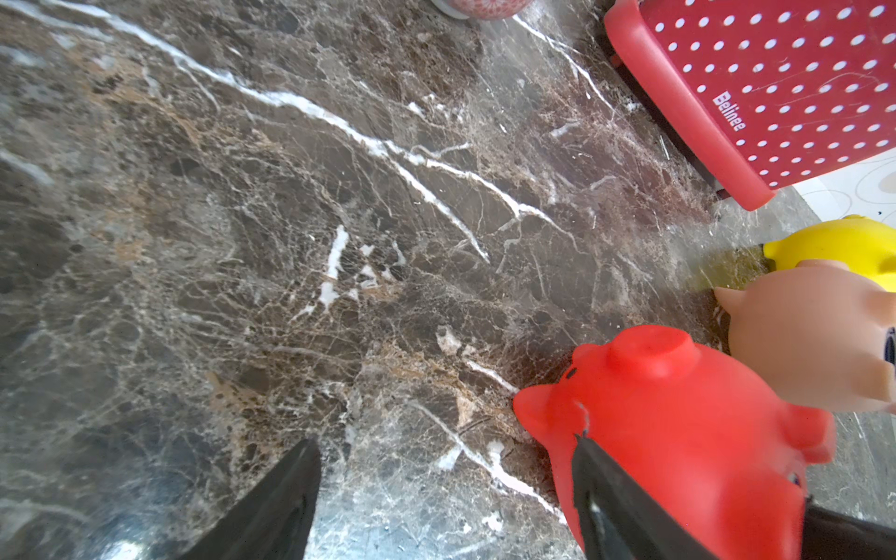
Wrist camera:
Carrying the red piggy bank @ [676, 409] to the peach-pink piggy bank @ [813, 318] means a horizontal move to the right in the frame.
Toward the peach-pink piggy bank @ [813, 318], the red piggy bank @ [676, 409] must move in the image in this vertical direction: up.
the depth move for the red piggy bank @ [676, 409] to reach the peach-pink piggy bank @ [813, 318], relative to the camera, is farther
